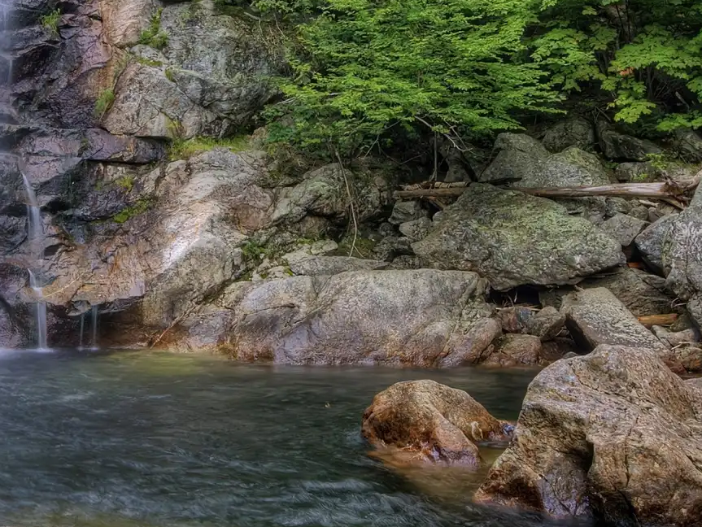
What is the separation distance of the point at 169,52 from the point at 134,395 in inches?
359

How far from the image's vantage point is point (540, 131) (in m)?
15.4

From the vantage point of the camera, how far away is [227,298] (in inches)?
514

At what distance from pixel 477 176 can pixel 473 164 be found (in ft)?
0.94

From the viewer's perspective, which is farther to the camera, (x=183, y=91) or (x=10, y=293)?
(x=183, y=91)

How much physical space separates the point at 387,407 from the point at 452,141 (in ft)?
24.7

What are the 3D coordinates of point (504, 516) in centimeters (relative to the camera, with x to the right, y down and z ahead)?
(111, 192, 649)

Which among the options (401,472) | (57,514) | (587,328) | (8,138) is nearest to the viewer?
(57,514)

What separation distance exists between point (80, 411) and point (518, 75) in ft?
28.7

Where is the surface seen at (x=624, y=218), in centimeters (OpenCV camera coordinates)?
(434, -86, 1332)

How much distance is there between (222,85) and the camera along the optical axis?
51.8ft

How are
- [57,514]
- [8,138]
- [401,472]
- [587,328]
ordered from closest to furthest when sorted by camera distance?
1. [57,514]
2. [401,472]
3. [587,328]
4. [8,138]

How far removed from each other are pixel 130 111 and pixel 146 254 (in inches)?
144

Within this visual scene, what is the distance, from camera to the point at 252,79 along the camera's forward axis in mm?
16031

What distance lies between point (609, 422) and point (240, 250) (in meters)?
8.27

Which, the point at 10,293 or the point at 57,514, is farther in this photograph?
the point at 10,293

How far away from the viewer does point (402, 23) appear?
13.0 meters

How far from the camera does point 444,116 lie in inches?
512

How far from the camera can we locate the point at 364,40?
46.1ft

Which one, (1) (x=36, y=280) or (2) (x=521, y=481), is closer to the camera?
(2) (x=521, y=481)

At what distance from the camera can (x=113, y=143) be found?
1463cm

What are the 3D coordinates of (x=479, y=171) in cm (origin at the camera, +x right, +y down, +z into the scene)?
(235, -185, 1479)

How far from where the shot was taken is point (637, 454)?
6428 millimetres
